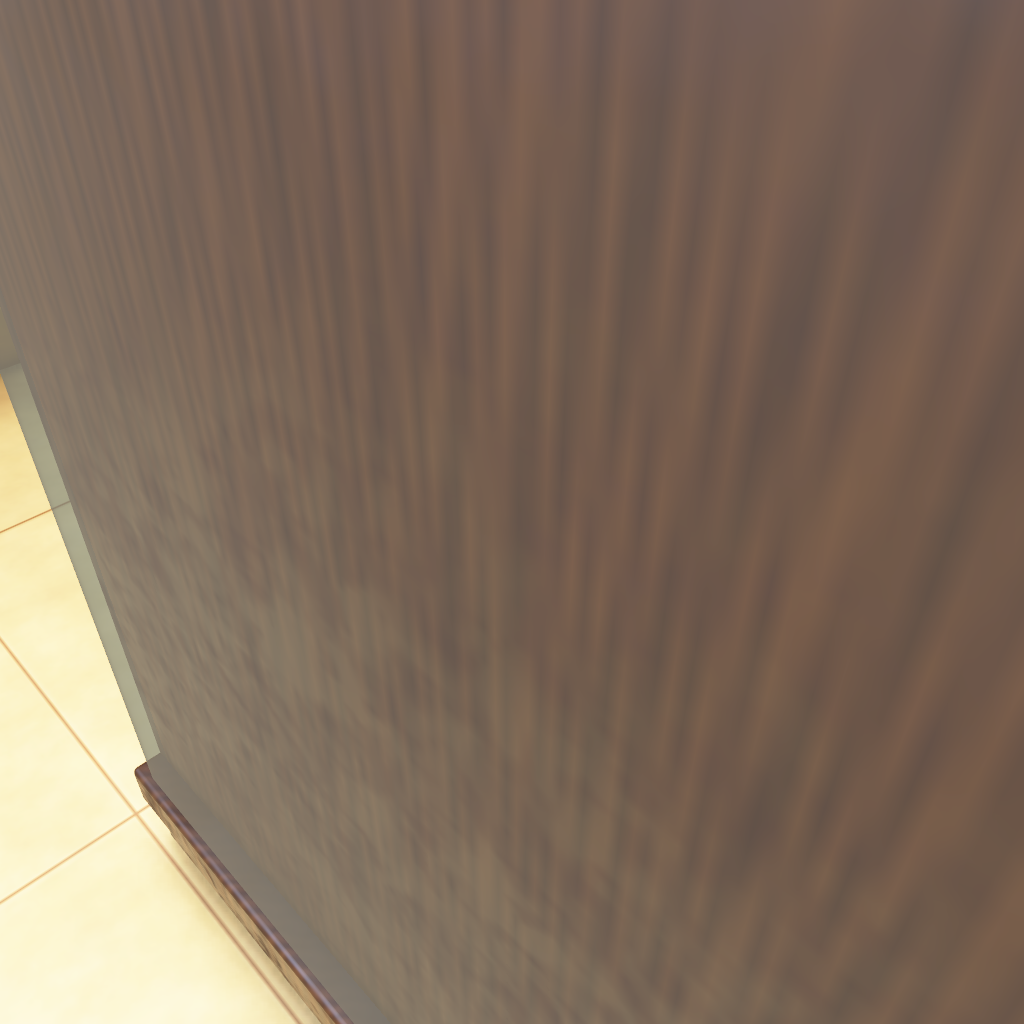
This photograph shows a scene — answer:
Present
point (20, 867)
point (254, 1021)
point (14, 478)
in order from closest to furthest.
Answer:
point (254, 1021)
point (20, 867)
point (14, 478)

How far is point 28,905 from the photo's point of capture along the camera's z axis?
2.754 feet

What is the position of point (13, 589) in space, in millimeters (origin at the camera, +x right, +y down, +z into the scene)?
(-588, 91, 1148)

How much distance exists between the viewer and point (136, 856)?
0.876 meters

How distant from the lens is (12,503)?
1.276 meters

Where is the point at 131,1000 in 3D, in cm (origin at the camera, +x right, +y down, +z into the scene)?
(-30.3, 39.0, 77.7)

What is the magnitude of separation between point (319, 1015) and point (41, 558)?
0.749 metres

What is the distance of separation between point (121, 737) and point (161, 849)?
0.481 ft

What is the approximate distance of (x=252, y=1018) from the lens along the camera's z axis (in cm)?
76.6

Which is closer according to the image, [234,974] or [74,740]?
[234,974]

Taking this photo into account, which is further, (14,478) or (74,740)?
(14,478)

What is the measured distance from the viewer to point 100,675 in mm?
1044

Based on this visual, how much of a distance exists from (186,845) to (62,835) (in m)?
0.219

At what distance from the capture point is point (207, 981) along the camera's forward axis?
31.04 inches

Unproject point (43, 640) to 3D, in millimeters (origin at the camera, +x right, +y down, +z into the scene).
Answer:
(-521, 143, 1084)

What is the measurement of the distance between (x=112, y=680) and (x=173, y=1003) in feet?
1.221

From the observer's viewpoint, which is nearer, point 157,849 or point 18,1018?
point 18,1018

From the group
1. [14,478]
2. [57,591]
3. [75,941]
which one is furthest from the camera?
[14,478]

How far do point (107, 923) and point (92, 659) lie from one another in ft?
1.057

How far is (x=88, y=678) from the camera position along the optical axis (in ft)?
3.413

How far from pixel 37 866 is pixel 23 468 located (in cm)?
64.9

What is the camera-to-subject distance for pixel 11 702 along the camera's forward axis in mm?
1015

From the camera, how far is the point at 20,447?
137.5 centimetres
